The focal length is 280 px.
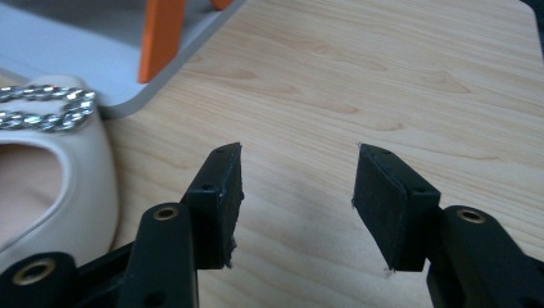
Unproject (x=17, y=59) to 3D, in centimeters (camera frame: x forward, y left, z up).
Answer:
(20.7, 19.0, 7.1)

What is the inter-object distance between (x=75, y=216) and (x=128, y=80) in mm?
113

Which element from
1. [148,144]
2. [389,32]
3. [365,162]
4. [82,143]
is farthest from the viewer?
[389,32]

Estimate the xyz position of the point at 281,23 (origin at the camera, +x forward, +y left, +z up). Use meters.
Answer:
(0.264, -0.010, 0.124)

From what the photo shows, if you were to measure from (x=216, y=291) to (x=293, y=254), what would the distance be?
4.3 centimetres

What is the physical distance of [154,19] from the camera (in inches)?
7.03

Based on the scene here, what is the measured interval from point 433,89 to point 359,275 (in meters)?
0.164

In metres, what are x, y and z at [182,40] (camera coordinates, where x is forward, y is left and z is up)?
(0.226, 0.072, 0.093)

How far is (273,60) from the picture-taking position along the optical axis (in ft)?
0.764

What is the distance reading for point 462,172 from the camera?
18.1 cm

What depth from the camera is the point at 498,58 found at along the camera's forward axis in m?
0.249

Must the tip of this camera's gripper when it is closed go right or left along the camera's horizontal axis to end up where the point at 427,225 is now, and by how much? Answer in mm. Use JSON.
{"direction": "right", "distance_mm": 34}

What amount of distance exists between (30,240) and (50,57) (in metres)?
0.167

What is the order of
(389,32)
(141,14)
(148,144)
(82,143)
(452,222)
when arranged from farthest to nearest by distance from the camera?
(389,32) → (141,14) → (148,144) → (82,143) → (452,222)

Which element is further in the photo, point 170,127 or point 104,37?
point 104,37

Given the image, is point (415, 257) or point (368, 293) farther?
point (368, 293)

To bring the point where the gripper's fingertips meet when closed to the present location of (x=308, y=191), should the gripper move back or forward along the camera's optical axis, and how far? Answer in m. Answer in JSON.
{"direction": "forward", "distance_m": 0.057}

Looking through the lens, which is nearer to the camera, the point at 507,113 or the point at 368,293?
the point at 368,293

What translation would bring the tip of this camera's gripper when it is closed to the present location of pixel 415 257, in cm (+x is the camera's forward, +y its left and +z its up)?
(-3.4, -3.2, -2.1)

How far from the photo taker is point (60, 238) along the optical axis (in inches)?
4.43

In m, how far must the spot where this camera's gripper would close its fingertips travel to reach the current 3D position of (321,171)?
0.069

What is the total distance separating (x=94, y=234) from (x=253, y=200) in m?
0.081

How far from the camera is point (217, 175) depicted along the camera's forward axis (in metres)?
0.082

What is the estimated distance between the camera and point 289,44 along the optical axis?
0.246 metres

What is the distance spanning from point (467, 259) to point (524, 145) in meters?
0.198

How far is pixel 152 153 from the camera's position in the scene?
0.585 feet

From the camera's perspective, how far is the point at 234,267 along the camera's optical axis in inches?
5.63
